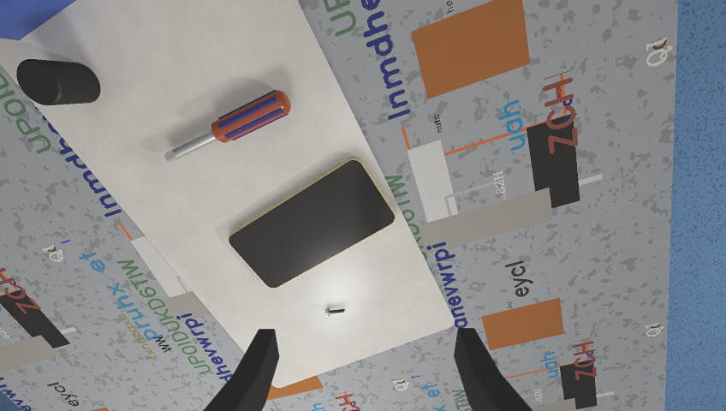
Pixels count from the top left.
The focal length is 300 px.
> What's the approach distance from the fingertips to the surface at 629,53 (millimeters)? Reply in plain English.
194 mm forward.
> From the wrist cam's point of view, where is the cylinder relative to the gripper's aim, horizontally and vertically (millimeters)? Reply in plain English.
224 mm to the left and 78 mm up.
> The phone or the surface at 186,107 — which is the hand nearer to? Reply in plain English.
the phone
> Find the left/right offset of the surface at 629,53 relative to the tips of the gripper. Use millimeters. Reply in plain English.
Best guess: 211 mm to the right.
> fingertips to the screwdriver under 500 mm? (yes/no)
Yes
